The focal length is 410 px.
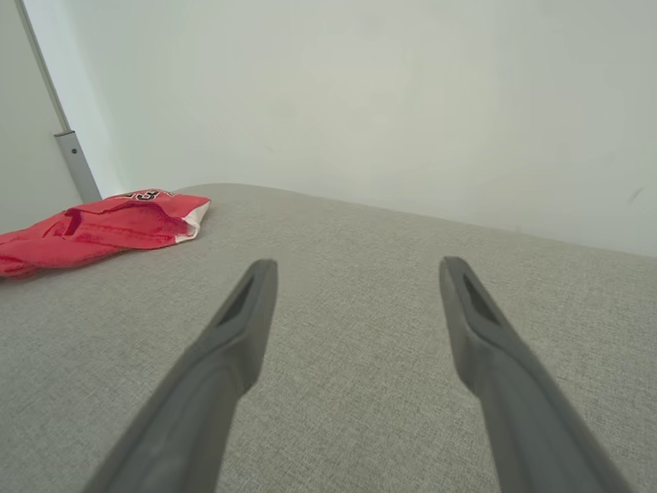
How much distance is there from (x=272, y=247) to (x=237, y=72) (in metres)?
0.471

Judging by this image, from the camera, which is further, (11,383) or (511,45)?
(511,45)

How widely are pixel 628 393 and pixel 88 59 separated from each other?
3.869 feet

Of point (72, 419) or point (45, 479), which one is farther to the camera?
point (72, 419)

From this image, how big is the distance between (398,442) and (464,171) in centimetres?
42.7

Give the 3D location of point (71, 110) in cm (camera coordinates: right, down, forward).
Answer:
(-61.6, -32.8, 104.4)

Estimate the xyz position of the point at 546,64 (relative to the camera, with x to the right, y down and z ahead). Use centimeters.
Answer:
(24.1, -20.2, 42.7)

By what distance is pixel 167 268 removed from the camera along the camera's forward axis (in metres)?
0.370

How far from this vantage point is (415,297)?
0.278 m

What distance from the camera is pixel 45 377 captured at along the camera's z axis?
274 mm

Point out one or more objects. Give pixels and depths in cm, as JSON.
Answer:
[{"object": "garment", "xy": [63, 241], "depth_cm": 40.0}]

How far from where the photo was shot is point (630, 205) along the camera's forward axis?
16.66 inches

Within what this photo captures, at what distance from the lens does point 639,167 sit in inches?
15.94

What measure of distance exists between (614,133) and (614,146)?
0.014 metres

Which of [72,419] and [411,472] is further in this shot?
[72,419]

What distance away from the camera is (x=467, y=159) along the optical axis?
0.525 meters

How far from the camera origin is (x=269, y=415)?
0.691 ft

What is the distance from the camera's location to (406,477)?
6.63 inches
